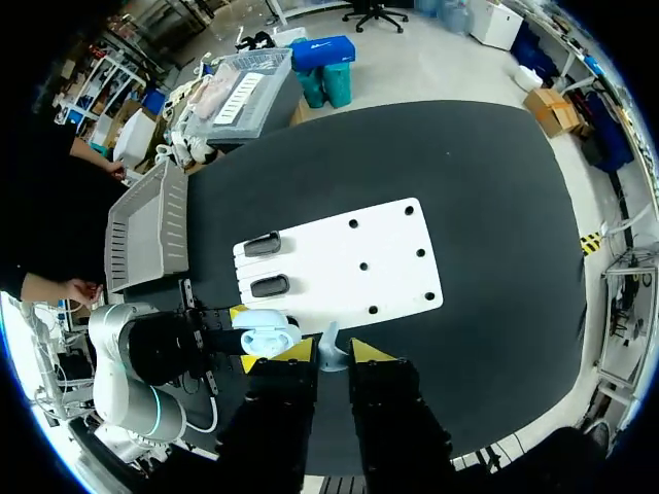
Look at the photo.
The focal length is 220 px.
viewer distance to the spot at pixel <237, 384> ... 32.8 cm
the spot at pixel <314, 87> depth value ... 98.8 cm
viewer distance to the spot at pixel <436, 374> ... 27.1 cm
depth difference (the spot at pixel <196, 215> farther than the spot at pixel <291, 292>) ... 5.8 cm
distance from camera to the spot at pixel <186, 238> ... 36.9 cm
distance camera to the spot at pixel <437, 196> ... 28.8 cm
